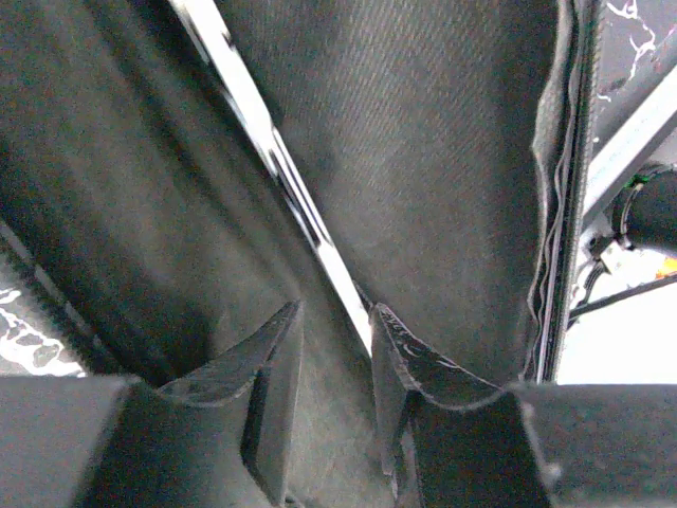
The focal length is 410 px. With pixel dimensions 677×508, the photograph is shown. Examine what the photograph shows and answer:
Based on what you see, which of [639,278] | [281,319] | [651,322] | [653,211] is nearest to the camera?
[281,319]

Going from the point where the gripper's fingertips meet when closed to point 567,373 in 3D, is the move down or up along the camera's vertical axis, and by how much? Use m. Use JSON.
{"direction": "down", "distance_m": 0.085}

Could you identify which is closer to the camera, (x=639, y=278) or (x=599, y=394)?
(x=599, y=394)

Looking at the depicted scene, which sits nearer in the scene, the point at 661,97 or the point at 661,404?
the point at 661,404

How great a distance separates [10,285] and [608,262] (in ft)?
1.33

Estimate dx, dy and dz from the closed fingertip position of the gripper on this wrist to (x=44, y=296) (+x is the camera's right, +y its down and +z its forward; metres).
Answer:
(-0.155, 0.001, 0.067)

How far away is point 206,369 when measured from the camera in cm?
8.4

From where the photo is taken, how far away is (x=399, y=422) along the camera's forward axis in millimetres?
94

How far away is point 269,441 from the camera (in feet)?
0.26

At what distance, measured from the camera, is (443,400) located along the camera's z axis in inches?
2.61

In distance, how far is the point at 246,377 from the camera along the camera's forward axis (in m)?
0.08

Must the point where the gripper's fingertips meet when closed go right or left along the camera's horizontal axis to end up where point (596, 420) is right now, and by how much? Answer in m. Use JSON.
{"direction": "right", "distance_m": 0.022}

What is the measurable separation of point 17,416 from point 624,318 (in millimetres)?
451

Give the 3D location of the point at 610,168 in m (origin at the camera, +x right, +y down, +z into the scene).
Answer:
(0.211, -0.069, 0.318)

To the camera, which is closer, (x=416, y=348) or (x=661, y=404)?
(x=661, y=404)

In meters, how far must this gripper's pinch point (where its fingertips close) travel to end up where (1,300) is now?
0.18

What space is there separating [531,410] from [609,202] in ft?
1.10

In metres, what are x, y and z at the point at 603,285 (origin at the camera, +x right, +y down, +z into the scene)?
(0.218, 0.023, 0.338)

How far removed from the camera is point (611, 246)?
32.5 centimetres

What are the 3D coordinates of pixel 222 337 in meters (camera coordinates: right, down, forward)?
(-0.072, 0.049, 0.252)

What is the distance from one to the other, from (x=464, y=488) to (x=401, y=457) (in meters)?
0.04

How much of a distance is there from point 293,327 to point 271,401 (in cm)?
4.5

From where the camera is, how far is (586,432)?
0.03 meters

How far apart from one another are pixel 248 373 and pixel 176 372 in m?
0.19

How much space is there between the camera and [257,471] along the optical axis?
6.8 centimetres

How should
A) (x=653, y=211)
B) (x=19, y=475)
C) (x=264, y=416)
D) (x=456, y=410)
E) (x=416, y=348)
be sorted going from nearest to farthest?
(x=19, y=475)
(x=456, y=410)
(x=264, y=416)
(x=416, y=348)
(x=653, y=211)

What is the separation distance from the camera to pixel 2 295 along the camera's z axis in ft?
0.69
